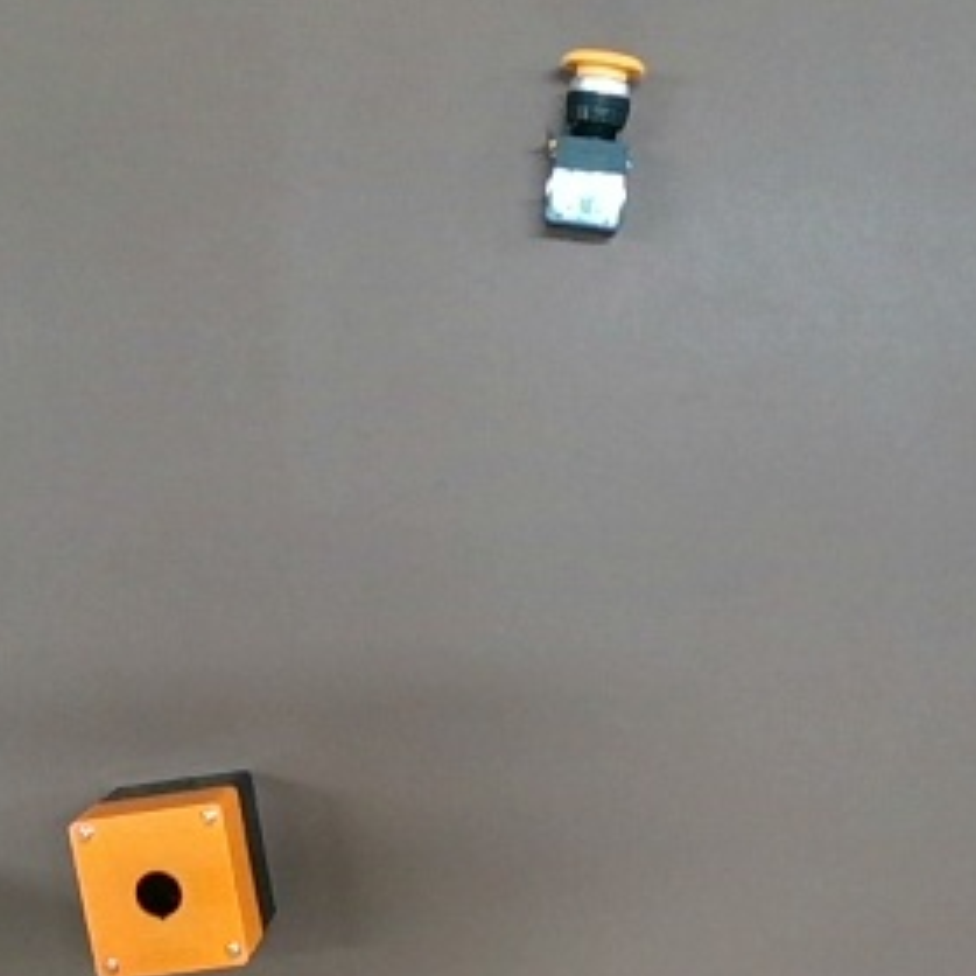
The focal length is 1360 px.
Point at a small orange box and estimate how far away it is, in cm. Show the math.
Position in the image: (173, 886)
Edge pixels: (158, 786), (186, 970)
Span in pixels = sqrt((186 - 158)**2 + (970 - 786)**2) = 186 px
True span ~ 8.5 cm
Depth = focal length * true span / span in pixels = 1360 * 8.5 / 186 = 62.2 cm
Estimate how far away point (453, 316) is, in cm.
64.8
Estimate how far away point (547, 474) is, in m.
0.656
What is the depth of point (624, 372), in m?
0.649
